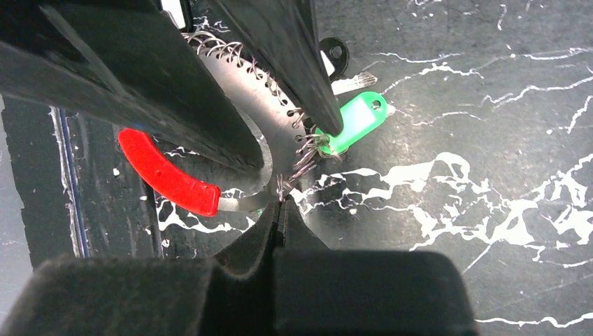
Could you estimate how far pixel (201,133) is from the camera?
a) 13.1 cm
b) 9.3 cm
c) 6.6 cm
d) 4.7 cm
b) 9.3 cm
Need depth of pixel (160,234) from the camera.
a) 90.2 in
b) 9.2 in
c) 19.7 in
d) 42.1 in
b) 9.2 in
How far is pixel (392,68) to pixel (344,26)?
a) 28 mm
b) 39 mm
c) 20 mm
b) 39 mm
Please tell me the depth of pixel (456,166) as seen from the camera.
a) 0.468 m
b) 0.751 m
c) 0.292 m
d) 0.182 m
d) 0.182 m
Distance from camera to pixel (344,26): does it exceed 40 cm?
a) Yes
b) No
b) No
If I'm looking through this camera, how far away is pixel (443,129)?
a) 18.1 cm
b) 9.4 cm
a) 18.1 cm
